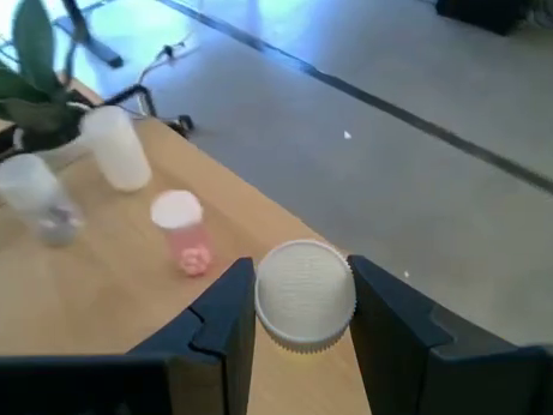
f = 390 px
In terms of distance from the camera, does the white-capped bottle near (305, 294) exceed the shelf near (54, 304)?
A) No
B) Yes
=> A)
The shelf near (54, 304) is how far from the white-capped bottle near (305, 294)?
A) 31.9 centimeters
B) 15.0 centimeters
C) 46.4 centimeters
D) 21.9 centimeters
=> D)
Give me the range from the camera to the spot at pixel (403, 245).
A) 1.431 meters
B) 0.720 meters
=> A)
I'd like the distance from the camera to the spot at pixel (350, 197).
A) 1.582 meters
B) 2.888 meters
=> A)
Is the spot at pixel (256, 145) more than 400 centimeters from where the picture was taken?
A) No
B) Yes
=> A)
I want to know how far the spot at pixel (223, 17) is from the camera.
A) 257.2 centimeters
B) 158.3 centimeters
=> A)
